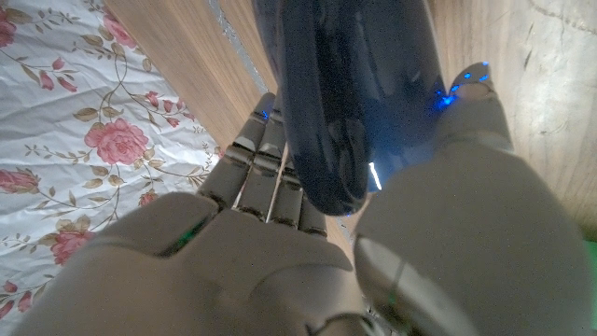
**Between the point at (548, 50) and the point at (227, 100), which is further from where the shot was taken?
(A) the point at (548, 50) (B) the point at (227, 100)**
B

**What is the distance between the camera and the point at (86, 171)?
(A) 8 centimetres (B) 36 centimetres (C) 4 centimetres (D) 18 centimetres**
B

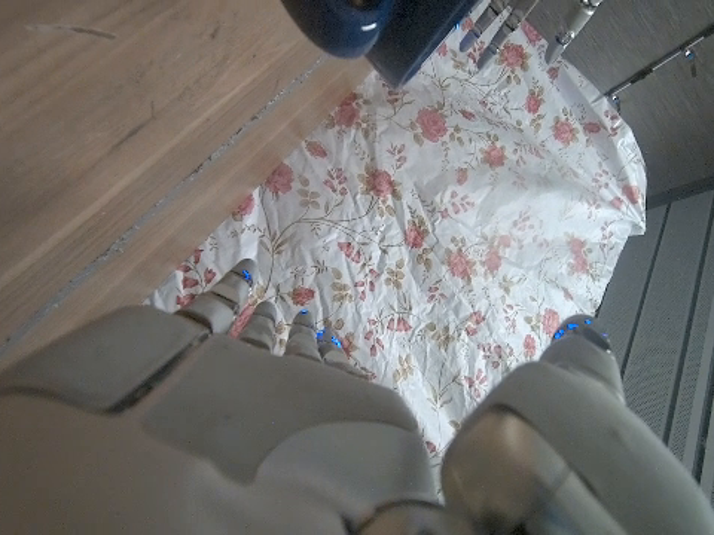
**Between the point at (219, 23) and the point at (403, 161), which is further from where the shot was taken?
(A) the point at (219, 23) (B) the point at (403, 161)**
B

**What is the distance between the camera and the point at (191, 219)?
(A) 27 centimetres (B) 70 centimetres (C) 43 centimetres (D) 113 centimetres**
C

